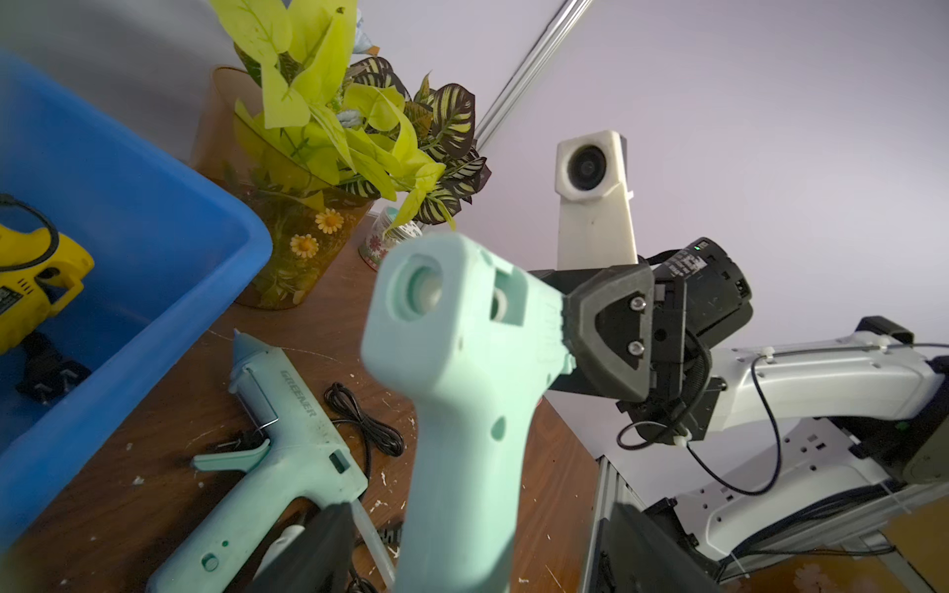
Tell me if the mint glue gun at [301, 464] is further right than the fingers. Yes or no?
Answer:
No
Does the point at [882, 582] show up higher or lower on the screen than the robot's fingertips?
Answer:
Lower
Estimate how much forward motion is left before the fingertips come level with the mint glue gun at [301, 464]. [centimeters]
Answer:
Roughly 11.4 cm
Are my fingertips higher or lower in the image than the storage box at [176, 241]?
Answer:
Lower
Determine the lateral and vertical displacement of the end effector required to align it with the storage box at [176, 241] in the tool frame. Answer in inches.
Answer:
8.8 in to the left; 1.0 in up
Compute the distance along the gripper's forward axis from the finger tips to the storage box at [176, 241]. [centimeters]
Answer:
Roughly 18.5 cm
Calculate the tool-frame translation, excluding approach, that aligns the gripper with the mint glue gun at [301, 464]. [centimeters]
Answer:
12.9 cm to the left; 11.3 cm down
